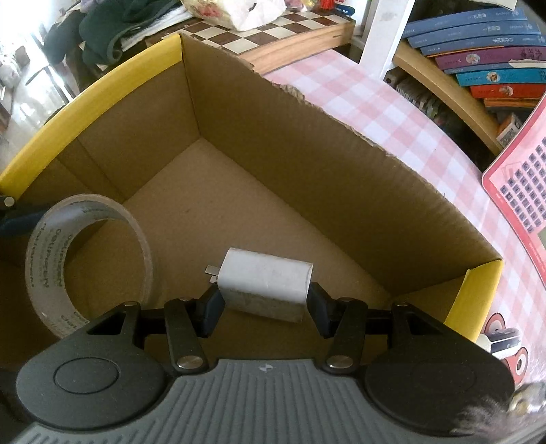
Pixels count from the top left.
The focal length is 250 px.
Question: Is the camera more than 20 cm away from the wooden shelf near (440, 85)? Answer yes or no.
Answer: yes

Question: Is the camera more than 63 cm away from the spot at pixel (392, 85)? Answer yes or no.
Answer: no

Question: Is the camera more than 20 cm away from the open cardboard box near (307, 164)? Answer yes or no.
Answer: no

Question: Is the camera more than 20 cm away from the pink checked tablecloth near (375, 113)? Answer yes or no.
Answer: yes

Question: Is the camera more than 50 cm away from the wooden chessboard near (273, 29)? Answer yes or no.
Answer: no

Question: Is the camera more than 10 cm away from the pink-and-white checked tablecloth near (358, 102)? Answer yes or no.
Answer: yes

